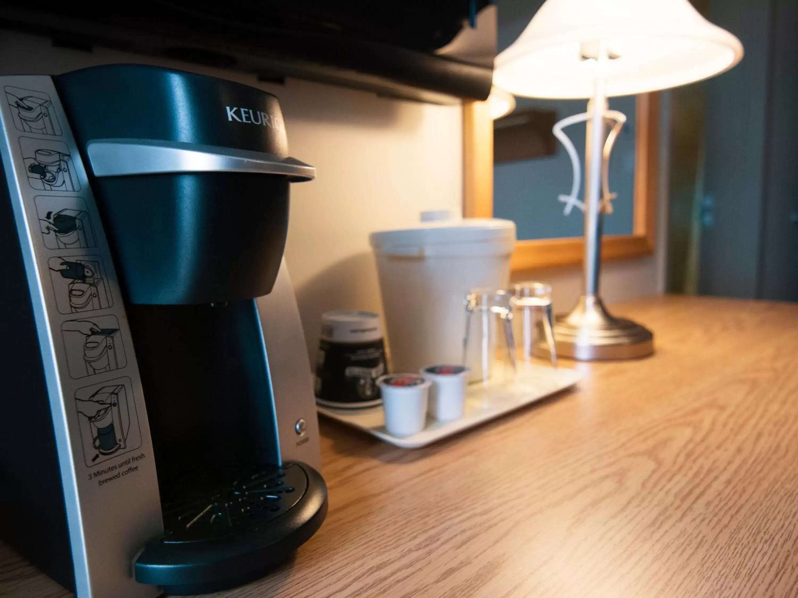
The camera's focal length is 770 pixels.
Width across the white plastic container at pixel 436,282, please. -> approximately 15.6 cm
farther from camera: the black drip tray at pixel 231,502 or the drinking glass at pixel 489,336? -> the drinking glass
